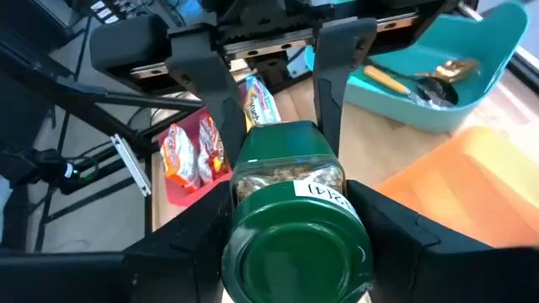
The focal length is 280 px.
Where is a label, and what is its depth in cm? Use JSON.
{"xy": [307, 188], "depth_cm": 8.1}
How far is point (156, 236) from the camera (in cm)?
6.5
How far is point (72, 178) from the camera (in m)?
0.710
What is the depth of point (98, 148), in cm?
76.3
